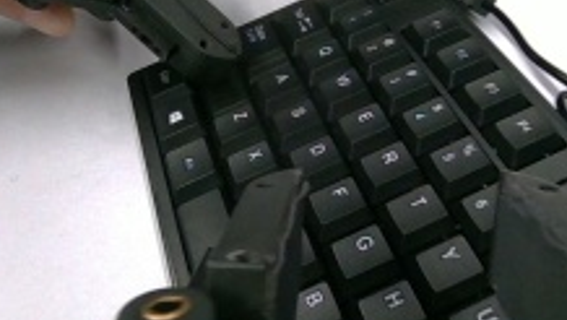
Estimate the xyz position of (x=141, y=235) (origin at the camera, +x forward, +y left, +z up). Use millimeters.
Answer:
(205, 49, -27)

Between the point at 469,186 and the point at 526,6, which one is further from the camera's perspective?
the point at 526,6

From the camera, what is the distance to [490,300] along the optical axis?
135 millimetres

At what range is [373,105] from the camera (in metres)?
0.186

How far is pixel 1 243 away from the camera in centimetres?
22.1

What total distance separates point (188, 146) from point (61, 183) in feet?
0.214

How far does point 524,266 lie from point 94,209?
0.173 meters

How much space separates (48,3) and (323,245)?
0.128m

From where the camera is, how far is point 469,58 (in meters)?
0.186

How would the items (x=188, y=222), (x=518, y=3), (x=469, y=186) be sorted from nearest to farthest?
(x=469, y=186)
(x=188, y=222)
(x=518, y=3)

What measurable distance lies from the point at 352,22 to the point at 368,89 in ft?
0.115

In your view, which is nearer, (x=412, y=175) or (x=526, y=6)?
(x=412, y=175)

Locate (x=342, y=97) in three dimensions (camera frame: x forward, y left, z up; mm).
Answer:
(192, -20, 21)

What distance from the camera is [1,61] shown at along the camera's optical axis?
0.298 meters

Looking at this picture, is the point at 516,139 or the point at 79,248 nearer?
the point at 516,139

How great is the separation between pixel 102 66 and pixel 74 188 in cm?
7.1

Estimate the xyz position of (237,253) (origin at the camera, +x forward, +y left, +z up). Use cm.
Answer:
(7.6, 0.6, -1.2)

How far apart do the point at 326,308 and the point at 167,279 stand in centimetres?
6.5

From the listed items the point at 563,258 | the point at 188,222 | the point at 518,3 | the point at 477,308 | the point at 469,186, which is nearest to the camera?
the point at 563,258

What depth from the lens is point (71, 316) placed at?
7.57 inches

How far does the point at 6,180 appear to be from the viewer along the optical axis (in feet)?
0.792

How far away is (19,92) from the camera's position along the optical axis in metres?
0.278

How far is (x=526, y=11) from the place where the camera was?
0.744 ft
